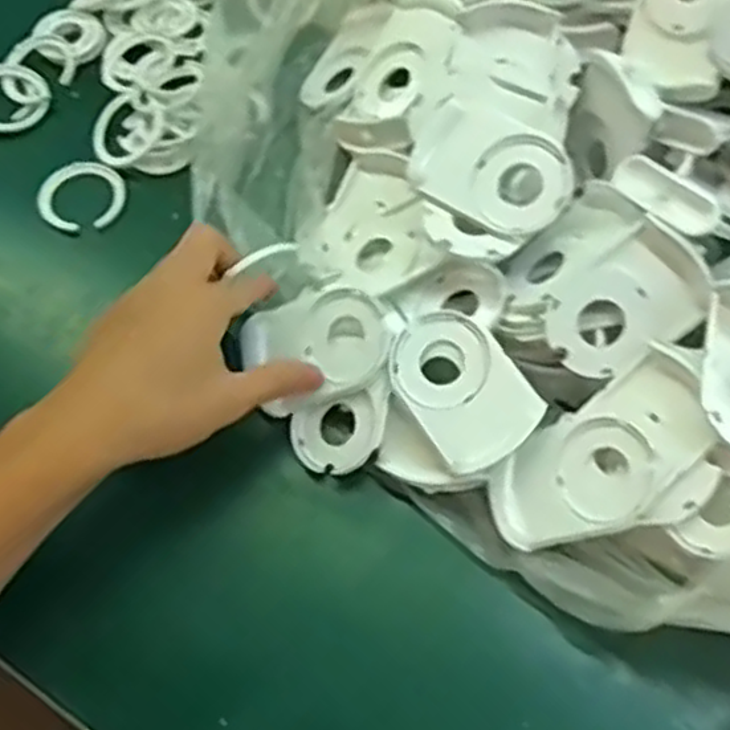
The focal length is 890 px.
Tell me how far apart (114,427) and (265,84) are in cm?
29.4

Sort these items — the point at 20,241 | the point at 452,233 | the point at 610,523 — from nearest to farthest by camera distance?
the point at 610,523 < the point at 452,233 < the point at 20,241

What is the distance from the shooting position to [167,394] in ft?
1.371

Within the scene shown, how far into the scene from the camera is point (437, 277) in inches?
19.79

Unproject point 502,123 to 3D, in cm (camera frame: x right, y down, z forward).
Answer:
(7.3, -12.7, 46.6)

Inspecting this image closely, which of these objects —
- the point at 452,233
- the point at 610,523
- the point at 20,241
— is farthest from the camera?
the point at 20,241

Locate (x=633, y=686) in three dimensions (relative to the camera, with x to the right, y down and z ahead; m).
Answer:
(0.134, 0.160, 0.435)

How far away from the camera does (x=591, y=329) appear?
445mm

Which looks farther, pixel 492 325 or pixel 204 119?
pixel 204 119

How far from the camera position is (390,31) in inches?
22.02

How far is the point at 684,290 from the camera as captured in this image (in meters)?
0.432

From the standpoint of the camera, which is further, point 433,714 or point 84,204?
point 84,204

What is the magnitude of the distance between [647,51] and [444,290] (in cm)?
17.4

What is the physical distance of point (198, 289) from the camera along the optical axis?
1.492 ft

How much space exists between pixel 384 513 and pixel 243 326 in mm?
128

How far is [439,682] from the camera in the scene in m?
0.443

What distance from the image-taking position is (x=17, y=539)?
0.399 meters

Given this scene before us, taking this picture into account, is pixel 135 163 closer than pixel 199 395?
No

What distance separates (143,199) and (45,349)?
0.376 feet

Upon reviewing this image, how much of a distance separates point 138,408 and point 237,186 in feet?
0.651

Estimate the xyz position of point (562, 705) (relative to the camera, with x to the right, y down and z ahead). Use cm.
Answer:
(9.8, 17.0, 43.6)

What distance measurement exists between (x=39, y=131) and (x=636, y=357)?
1.363 feet

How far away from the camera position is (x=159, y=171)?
0.572 m
